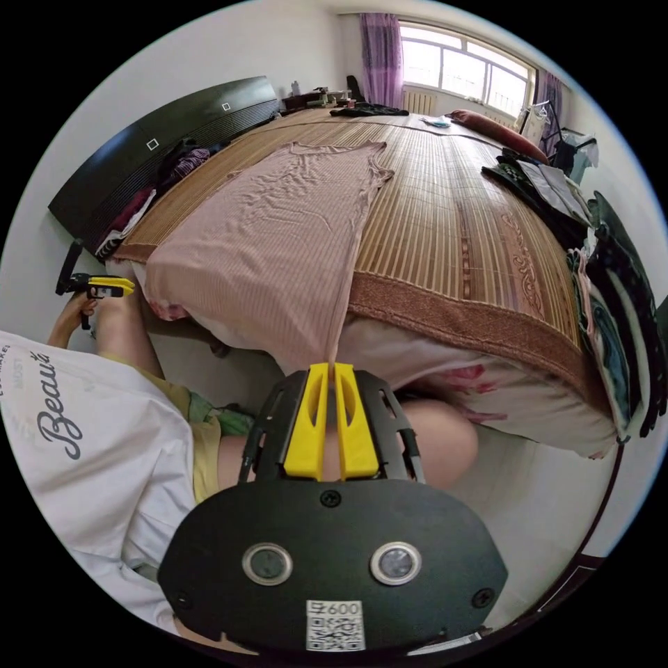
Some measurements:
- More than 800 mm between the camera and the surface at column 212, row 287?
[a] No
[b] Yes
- a
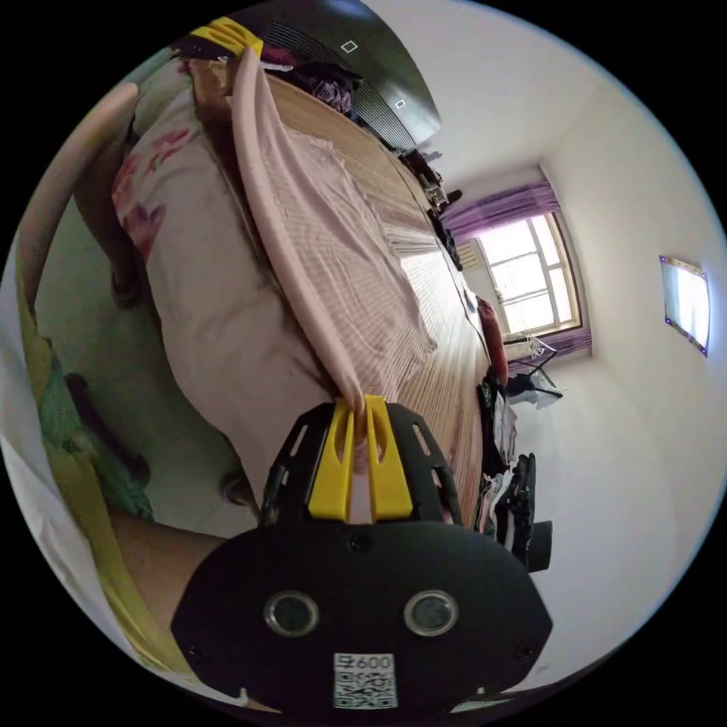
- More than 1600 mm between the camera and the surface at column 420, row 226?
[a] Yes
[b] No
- b
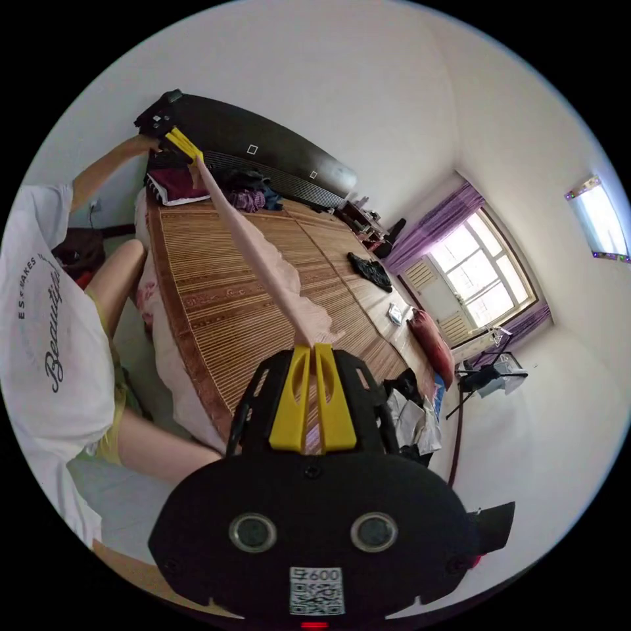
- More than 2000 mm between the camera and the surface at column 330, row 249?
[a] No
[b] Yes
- a
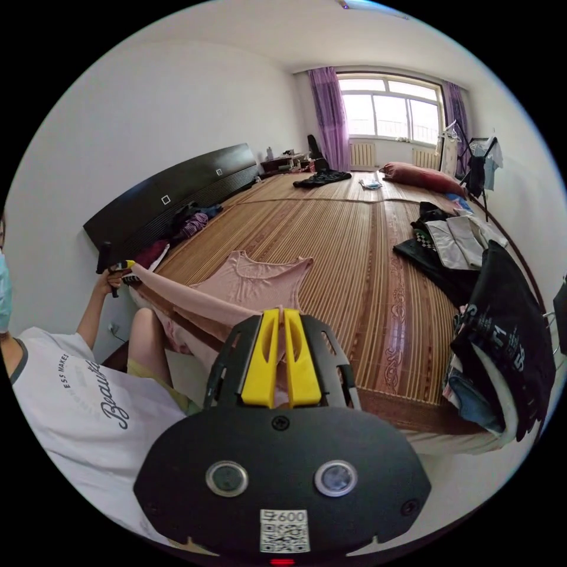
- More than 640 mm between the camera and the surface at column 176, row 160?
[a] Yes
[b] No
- a
